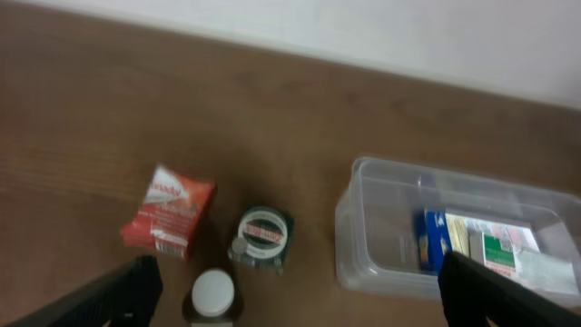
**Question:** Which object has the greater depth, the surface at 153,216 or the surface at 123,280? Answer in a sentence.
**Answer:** My answer is the surface at 153,216.

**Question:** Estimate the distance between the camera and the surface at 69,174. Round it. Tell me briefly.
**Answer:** Looks like 0.35 m.

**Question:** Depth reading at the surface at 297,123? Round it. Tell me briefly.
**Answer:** Around 0.48 m.

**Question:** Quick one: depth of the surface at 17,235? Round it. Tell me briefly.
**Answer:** Looks like 0.31 m.

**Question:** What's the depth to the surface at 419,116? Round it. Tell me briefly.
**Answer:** About 0.55 m.

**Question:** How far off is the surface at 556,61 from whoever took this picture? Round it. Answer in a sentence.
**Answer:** The depth is 0.59 m.

